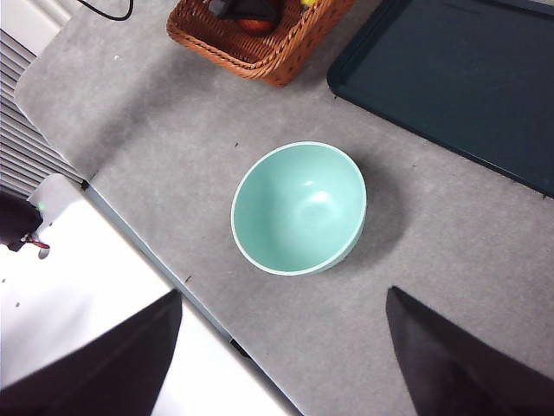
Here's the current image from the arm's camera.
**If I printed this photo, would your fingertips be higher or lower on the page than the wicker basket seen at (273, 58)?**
Lower

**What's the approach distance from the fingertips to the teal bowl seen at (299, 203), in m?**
Around 0.247 m

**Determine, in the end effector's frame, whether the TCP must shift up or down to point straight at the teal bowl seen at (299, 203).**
Down

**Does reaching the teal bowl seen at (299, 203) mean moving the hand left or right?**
Right

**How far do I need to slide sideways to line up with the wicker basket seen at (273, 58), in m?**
Left 0.010 m

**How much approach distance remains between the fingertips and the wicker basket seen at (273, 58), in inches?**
Around 12.3 in

